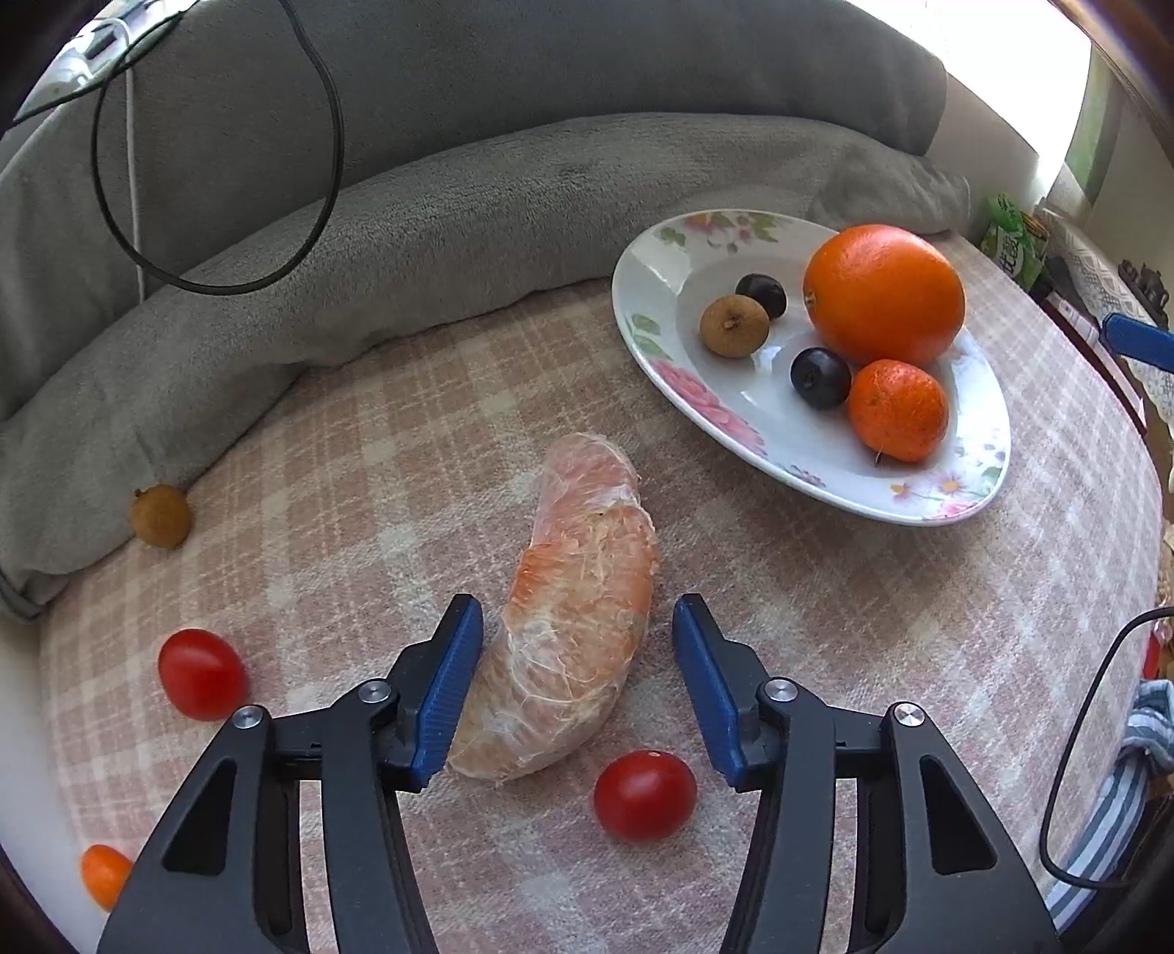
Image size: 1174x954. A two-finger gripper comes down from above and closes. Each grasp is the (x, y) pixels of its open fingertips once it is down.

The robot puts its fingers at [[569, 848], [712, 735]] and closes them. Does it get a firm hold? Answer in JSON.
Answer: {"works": true}

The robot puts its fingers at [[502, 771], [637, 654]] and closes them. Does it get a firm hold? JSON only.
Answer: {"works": false, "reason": "misses"}

